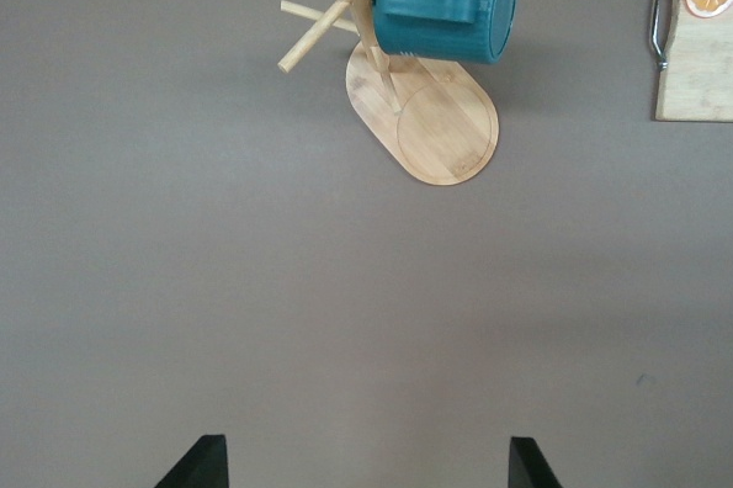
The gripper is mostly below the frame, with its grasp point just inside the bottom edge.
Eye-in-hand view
- What's the spacing between the jaw tips and the handle at x=436, y=5? Give it in metres. Digits only.
= 0.313
